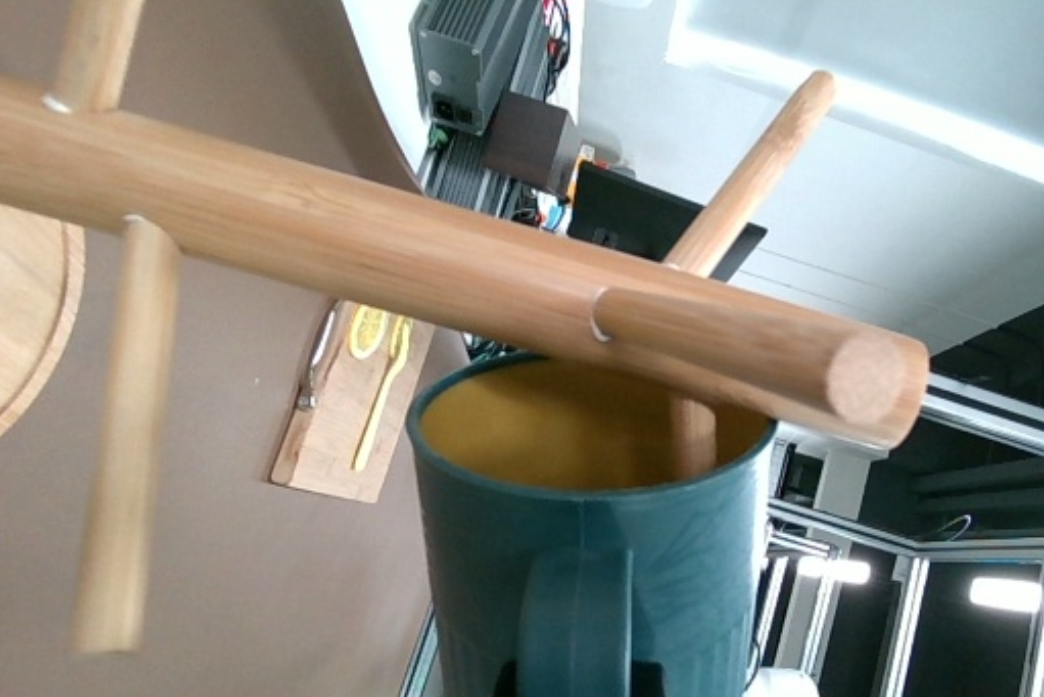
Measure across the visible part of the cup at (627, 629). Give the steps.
Physical size: about 7.1 cm
Endpoints: (435, 611), (751, 641)
Size in the image = sqrt((751 - 435)^2 + (641 - 611)^2) = 317 px
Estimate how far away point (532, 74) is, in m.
0.890
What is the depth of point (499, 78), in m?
0.751
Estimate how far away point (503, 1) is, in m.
0.676
